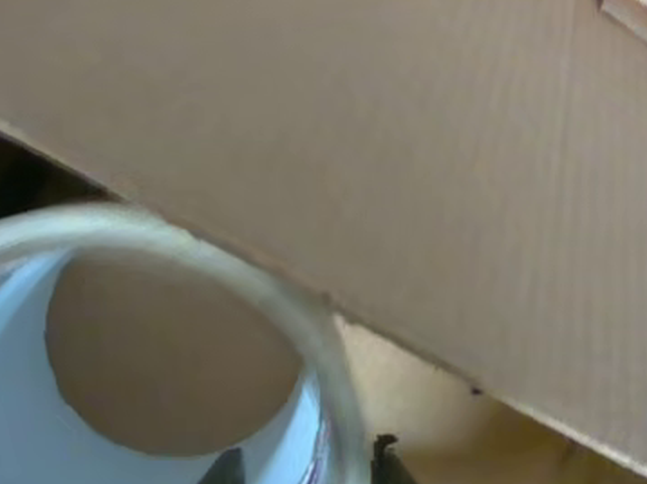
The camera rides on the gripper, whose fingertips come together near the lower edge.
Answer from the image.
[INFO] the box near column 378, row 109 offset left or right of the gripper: Right: 11 mm.
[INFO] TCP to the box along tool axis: 24 mm.
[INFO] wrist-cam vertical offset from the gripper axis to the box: Up: 55 mm.
